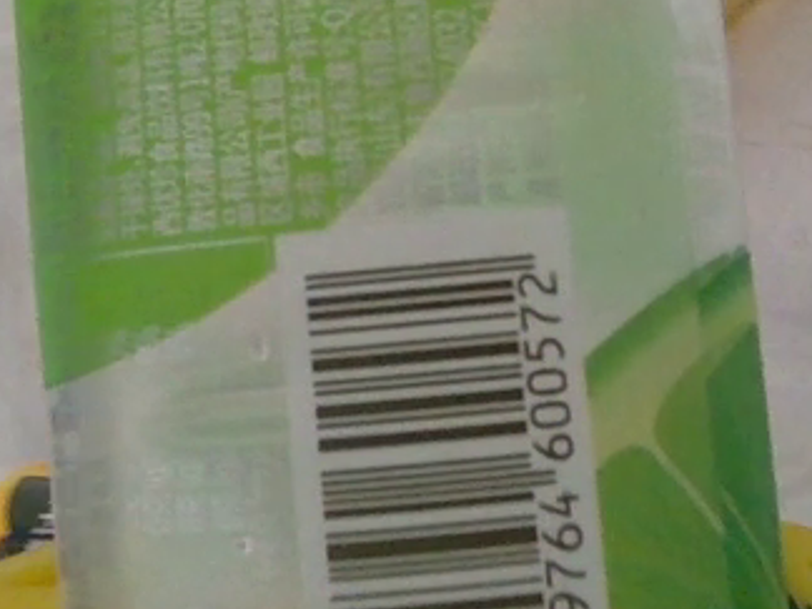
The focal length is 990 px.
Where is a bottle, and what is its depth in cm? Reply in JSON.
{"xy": [422, 525], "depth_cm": 5.6}
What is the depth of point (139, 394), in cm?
5.8
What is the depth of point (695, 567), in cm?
5.8
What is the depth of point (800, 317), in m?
0.247
